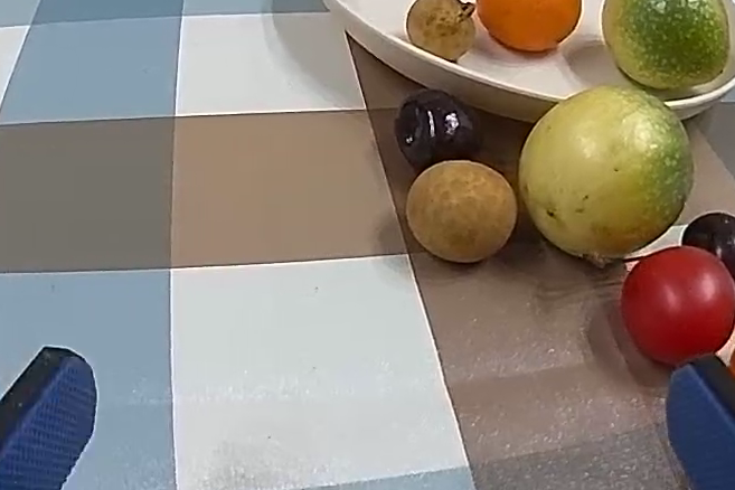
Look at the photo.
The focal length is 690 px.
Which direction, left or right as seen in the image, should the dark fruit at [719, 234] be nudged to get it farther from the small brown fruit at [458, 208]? right
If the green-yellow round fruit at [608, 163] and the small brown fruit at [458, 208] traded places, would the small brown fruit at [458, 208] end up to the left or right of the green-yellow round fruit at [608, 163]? right
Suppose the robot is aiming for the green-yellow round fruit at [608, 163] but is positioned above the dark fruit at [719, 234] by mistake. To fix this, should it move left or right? left
